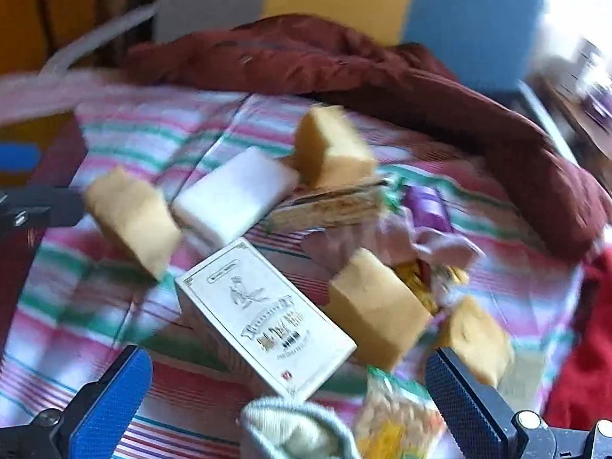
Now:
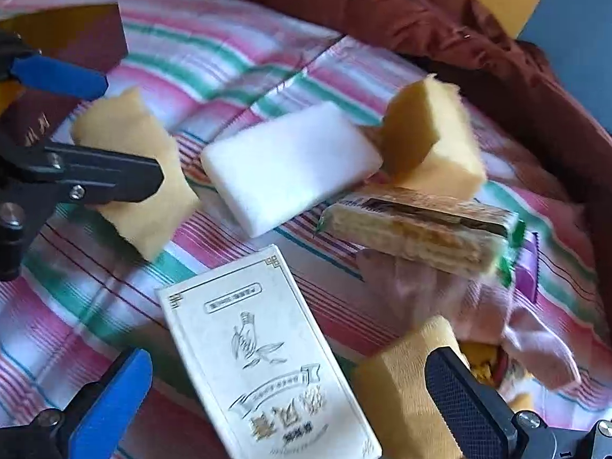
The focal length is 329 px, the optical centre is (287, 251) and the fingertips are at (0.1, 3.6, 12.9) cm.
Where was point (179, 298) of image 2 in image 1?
[190, 280]
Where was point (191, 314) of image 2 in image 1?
[200, 287]
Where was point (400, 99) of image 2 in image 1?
[300, 128]
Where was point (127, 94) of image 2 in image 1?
[110, 173]
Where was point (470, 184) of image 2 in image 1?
[365, 168]
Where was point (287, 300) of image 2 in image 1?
[257, 263]
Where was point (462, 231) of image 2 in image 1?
[357, 193]
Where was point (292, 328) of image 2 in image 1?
[266, 278]
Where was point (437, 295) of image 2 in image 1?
[357, 239]
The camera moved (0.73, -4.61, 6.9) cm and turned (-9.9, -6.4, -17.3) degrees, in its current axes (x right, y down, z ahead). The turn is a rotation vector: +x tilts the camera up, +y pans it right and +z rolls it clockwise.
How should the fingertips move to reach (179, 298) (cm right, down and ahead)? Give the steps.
Match in image 1: (190, 280)
Lens distortion: small
Corrected for the turn = (190, 280) rotated by (9.9, 6.4, 17.3) degrees = (232, 200)
Shift in y = 200 − 298 = -98 px
Pixels from centre = 200 − 251 = -51 px
Depth = (focal length × move down − pixels from centre × move ahead) ÷ shift = (329 × (-4.61) − (-51) × 6.9) ÷ (-98) = (-1516.69 − (-351.9)) ÷ (-98) = -1164.79 ÷ (-98) = 11.9 cm
Right of the camera ≈ -4.1 cm
Down from the camera ≈ 1.8 cm
From the fingertips = (right, down, depth) − fingertips = (-4.1, 1.8, 11.9) − (0.1, 3.6, 12.9) = (-4.2, -1.8, -1.0) cm
Between the fingers? no
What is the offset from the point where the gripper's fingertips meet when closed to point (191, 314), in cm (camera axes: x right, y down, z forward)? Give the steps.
Match in image 1: (200, 287)
Lens distortion: small
Corrected for the turn = (200, 287) rotated by (9.9, 6.4, 17.3) degrees = (240, 209)
Shift in y = 209 − 314 = -105 px
Pixels from centre = 209 − 251 = -42 px
Depth = (focal length × move down − pixels from centre × move ahead) ÷ shift = (329 × (-4.61) − (-42) × 6.9) ÷ (-105) = (-1516.69 − (-289.8)) ÷ (-105) = -1226.89 ÷ (-105) = 11.7 cm
Right of the camera ≈ -3.6 cm
Down from the camera ≈ 2.3 cm
From the fingertips = (right, down, depth) − fingertips = (-3.6, 2.3, 11.7) − (0.1, 3.6, 12.9) = (-3.7, -1.3, -1.2) cm
Between the fingers? maybe
